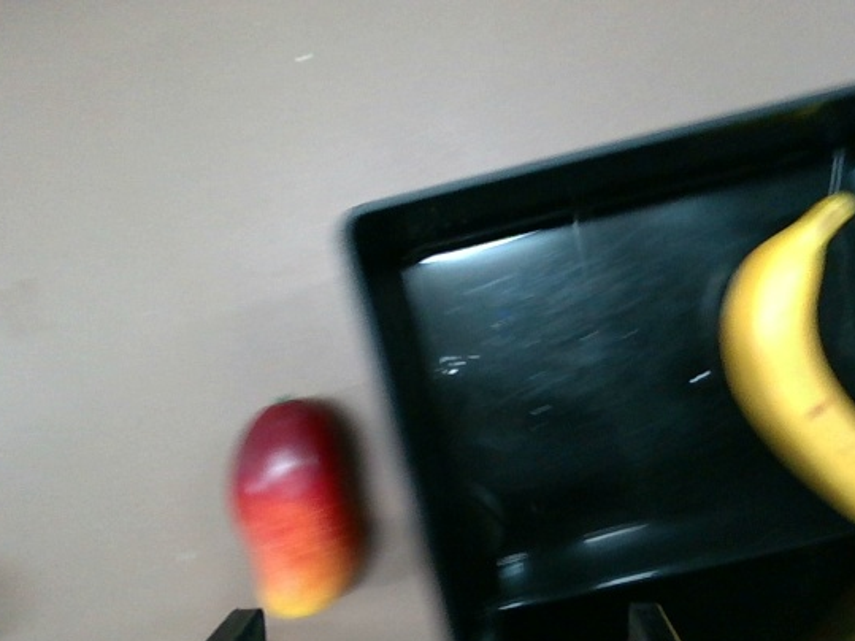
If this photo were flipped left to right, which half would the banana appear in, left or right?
left

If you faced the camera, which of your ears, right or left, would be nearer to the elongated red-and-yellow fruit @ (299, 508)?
right

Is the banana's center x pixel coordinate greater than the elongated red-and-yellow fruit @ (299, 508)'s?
yes

